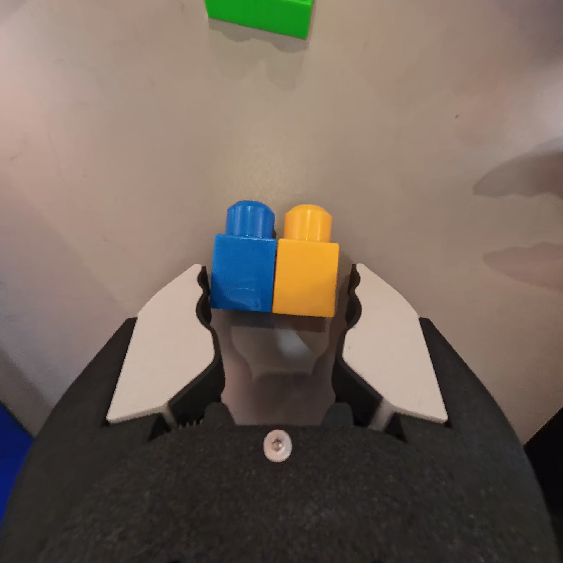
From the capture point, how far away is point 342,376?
7.1 cm

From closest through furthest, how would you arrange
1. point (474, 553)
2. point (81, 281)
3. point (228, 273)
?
point (474, 553) → point (228, 273) → point (81, 281)

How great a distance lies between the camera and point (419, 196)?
15.3 cm

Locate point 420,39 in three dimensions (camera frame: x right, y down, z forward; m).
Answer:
(0.089, -0.155, 0.151)

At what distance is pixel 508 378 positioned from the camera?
0.154m

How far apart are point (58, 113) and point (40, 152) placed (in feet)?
0.088

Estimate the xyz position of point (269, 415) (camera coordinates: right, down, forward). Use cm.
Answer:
(-0.8, 8.6, 15.1)

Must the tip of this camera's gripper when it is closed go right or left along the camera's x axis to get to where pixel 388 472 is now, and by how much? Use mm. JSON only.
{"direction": "right", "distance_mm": 21}

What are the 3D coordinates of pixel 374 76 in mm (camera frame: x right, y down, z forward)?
(59, -131, 151)

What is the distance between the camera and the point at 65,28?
146mm

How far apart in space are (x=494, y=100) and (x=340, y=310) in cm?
16.9

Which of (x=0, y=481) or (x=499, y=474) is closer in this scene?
(x=499, y=474)

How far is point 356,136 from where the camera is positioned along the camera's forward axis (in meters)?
0.151

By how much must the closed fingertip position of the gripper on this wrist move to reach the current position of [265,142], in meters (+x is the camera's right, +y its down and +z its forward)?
(-0.009, -0.079, 0.007)

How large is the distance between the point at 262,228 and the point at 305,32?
0.131m

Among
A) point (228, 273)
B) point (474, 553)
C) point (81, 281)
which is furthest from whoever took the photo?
point (81, 281)

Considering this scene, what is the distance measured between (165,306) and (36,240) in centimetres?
12.5

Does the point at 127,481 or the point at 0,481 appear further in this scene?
the point at 0,481

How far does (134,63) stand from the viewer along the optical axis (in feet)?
0.484

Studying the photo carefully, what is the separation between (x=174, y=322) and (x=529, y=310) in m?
0.212

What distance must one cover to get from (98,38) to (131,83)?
3.4 centimetres

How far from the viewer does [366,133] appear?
15.2 centimetres

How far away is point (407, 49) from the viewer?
0.497 feet

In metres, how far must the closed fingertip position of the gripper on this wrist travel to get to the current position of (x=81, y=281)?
0.124

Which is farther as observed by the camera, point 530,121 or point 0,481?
point 530,121

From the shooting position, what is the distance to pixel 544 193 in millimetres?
154

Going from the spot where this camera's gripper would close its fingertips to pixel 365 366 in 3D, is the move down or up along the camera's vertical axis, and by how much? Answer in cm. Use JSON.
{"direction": "down", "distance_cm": 3.5}
